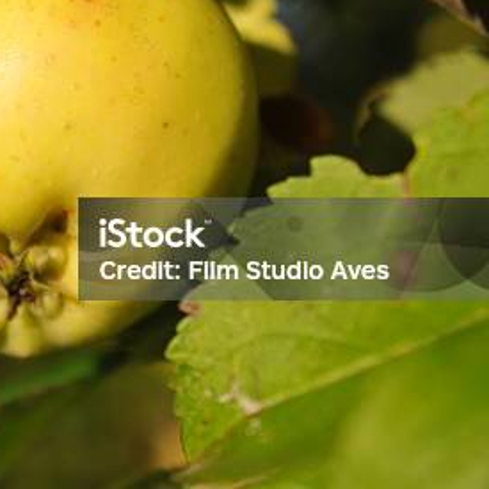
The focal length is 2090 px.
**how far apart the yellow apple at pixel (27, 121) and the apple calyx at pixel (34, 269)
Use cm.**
3.2 cm.

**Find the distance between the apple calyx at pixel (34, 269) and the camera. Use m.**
0.335 m.

